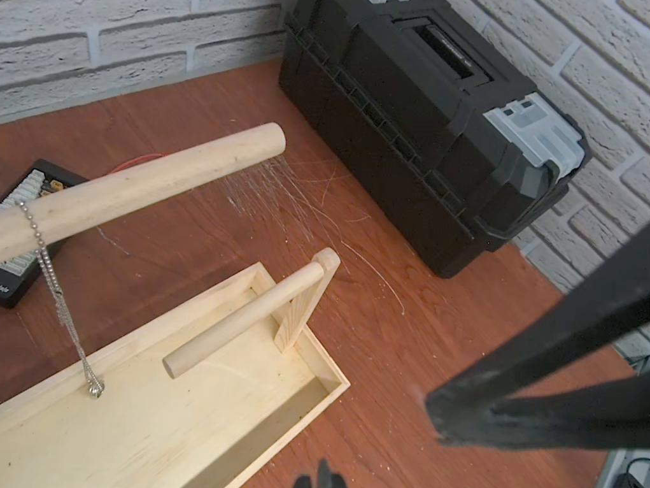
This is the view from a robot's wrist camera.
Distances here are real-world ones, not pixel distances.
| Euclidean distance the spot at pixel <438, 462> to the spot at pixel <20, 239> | 41.5 centimeters. |
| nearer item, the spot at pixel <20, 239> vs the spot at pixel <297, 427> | The spot at pixel <20, 239>. |
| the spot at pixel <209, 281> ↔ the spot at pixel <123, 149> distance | 19.5 centimeters. |
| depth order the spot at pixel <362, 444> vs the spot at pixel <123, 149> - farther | The spot at pixel <123, 149>. |
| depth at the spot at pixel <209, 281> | 46.0 centimeters. |
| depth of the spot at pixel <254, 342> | 43.7 centimeters. |
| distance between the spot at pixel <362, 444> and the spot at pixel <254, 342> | 14.2 centimeters. |
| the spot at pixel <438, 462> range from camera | 43.8 centimeters. |
